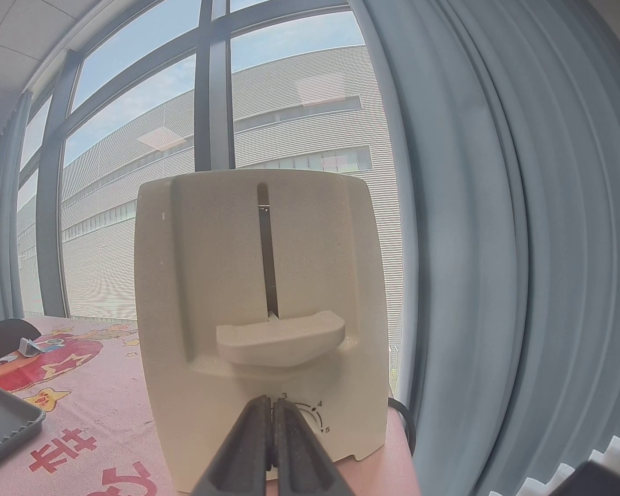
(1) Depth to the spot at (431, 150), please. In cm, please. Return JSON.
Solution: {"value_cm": 45.0}
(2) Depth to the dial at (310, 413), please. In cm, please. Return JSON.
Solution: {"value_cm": 8.9}
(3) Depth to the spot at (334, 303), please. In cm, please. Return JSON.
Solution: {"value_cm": 10.4}
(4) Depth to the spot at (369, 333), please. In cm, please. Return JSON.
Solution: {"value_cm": 10.7}
